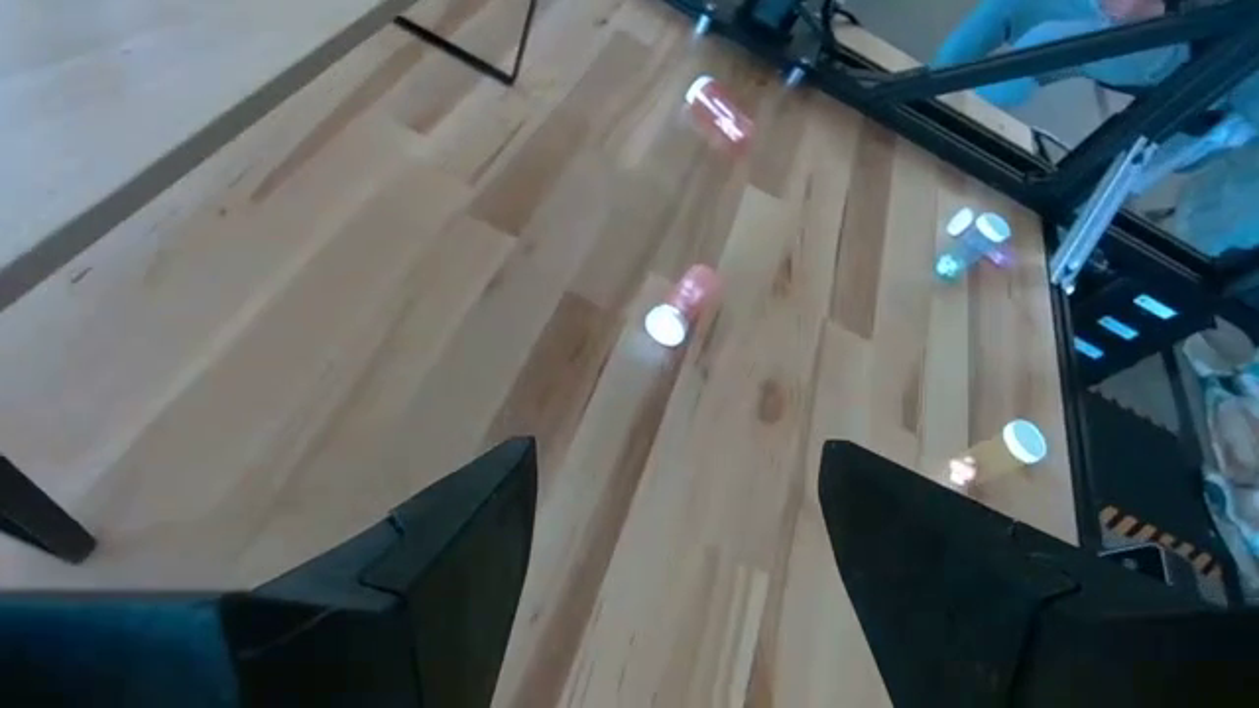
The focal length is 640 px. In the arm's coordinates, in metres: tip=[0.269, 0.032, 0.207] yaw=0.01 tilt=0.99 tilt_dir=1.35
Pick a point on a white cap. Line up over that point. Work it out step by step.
White cap: pixel (1019, 433)
Where the gripper would land: (492, 664)
Offset right in the picture ≈ 0.298 m
Offset up in the picture ≈ 0.137 m
Picture right, in the arm's axes = (cos(yaw), sin(yaw)) = (cos(0.01), sin(0.01)) = (1.000, 0.010)
Picture up, in the arm's axes = (-sin(yaw), cos(yaw)) = (-0.010, 1.000)
Move = offset right × picture right + offset up × picture up = 0.298 × (1.000, 0.010) + 0.137 × (-0.010, 1.000) = (0.297, 0.140) m
Target = tip + move = (0.269, 0.032) + (0.297, 0.140) = (0.566, 0.172) m
Length of the move = √(0.297² + 0.140²) = 0.328 m
Already lined up (within 0.02 m)? 0.328 ≥ 0.02, so no
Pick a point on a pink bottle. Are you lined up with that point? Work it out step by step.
Pink bottle: pixel (671, 317)
Where the gripper would land: (492, 664)
Offset right in the picture ≈ 0.088 m
Offset up in the picture ≈ 0.211 m
Picture right, in the arm's axes = (cos(yaw), sin(yaw)) = (cos(0.01), sin(0.01)) = (1.000, 0.010)
Picture up, in the arm's axes = (-sin(yaw), cos(yaw)) = (-0.010, 1.000)
Move = offset right × picture right + offset up × picture up = 0.088 × (1.000, 0.010) + 0.211 × (-0.010, 1.000) = (0.086, 0.212) m
Target = tip + move = (0.269, 0.032) + (0.086, 0.212) = (0.355, 0.244) m
Length of the move = √(0.086² + 0.212²) = 0.229 m
Lined up (within 0.02 m)? 0.229 ≥ 0.02, so no
